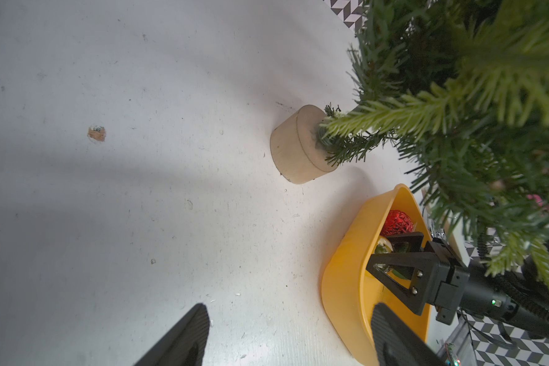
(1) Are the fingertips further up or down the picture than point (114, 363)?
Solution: up
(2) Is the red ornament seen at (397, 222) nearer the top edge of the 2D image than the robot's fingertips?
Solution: yes
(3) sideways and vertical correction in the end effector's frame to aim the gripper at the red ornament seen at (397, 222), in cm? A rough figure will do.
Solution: right 21 centimeters, down 12 centimeters
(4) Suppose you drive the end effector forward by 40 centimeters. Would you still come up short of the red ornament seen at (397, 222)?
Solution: no
